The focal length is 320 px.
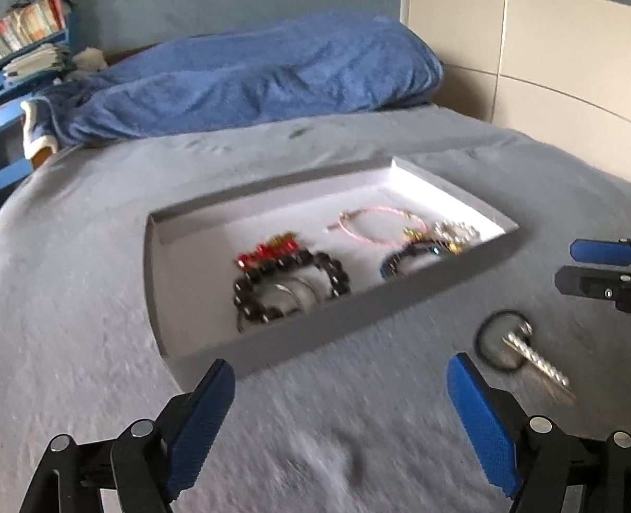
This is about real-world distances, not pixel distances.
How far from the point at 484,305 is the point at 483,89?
1.623m

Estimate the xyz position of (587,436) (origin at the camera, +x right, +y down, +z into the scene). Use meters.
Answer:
(0.157, 0.103, 0.114)

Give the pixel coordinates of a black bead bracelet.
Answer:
[290,283]

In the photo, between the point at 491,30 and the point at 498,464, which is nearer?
the point at 498,464

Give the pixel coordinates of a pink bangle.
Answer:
(379, 228)

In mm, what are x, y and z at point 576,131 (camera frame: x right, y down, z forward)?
(1070, -554, 940)

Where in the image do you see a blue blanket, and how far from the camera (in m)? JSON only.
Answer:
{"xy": [259, 74], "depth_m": 0.865}

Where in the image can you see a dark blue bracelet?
[409,250]

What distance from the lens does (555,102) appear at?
98.6cm

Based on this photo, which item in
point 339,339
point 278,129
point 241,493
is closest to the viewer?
point 241,493

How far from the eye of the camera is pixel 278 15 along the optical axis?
1.383 metres

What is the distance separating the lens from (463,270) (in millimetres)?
228

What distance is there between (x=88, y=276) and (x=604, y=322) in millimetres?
477

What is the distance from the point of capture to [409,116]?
0.867m

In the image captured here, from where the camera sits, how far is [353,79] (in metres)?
0.914

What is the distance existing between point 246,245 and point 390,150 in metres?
0.379

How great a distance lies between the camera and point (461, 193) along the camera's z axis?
0.305m

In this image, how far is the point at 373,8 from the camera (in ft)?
5.041

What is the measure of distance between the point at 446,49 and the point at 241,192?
1806 millimetres

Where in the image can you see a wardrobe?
[551, 37]

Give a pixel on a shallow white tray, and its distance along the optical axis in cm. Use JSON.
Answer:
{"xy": [186, 241], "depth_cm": 30.1}

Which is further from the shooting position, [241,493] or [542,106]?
[542,106]

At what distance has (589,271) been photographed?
14.0 centimetres
